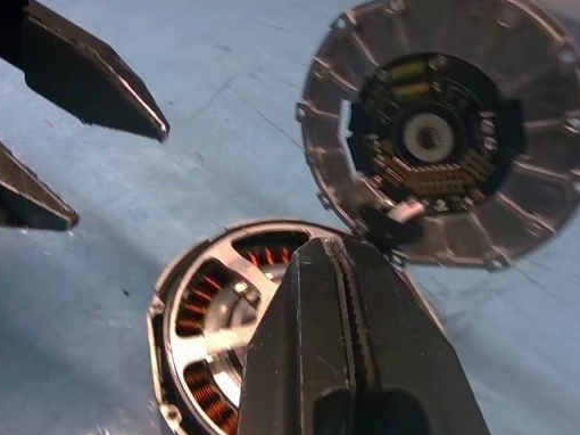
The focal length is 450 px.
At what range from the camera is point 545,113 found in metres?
0.114

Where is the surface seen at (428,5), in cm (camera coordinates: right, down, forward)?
(3.7, -5.6, 11.7)

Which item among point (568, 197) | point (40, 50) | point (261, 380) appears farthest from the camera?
point (40, 50)

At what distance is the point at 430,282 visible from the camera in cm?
20.9

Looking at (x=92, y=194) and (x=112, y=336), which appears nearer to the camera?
(x=112, y=336)

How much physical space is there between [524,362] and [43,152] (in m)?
0.244

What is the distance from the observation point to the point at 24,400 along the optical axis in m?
0.143

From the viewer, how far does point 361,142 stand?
154 millimetres

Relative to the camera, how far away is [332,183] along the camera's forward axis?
165 mm

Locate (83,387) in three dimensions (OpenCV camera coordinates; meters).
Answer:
(-0.069, 0.057, 0.149)

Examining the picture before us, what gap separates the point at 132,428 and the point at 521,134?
0.146 meters

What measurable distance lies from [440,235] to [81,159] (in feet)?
0.580

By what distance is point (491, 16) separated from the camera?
0.111 meters

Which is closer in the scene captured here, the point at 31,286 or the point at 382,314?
the point at 382,314

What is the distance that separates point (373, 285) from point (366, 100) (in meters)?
0.084

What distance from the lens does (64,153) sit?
226 mm

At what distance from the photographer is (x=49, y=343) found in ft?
0.516

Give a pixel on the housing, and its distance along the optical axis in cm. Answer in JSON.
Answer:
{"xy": [204, 327], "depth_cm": 14.3}
